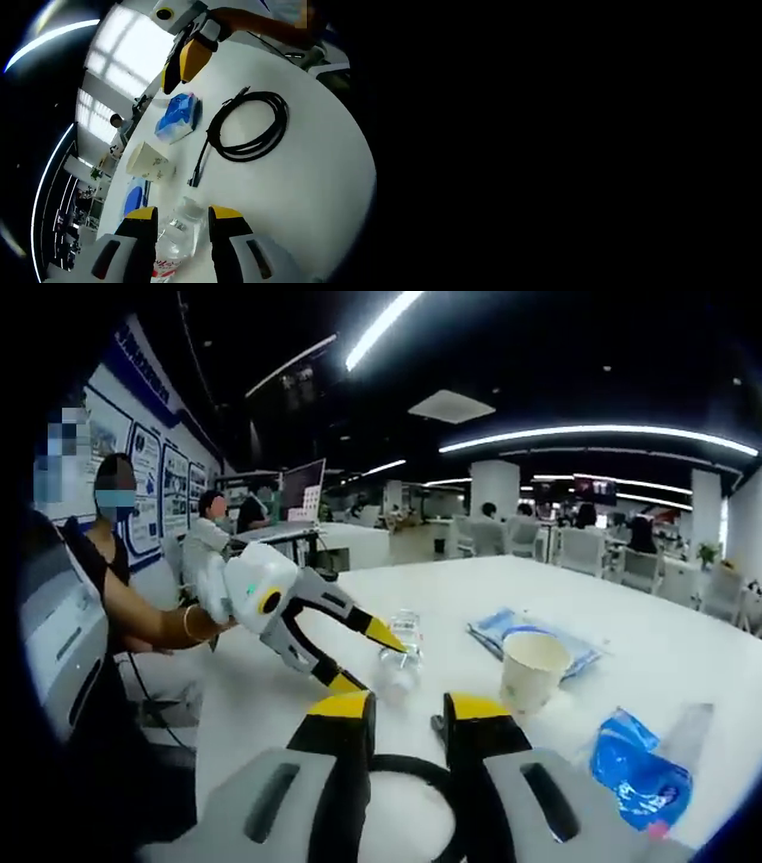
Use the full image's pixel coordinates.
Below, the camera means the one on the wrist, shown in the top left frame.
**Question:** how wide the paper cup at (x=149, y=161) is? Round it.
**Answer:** 6 centimeters

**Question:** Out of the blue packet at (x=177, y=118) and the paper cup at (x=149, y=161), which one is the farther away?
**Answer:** the blue packet

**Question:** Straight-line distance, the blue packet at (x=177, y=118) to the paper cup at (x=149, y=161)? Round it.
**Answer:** 12 centimeters

